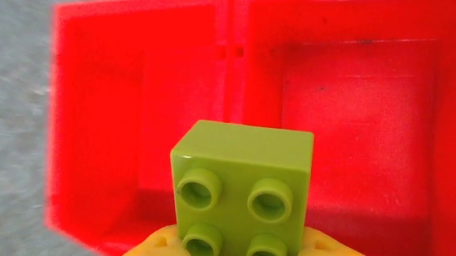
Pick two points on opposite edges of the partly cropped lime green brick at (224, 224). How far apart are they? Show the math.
Real span ≈ 3.1 cm
Edges: (177, 219), (302, 233)
Span in pixels = √((302 − 177)² + (233 − 219)²) = 126 px
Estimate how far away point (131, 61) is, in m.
0.253
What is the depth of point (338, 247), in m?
0.079
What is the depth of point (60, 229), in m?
0.202
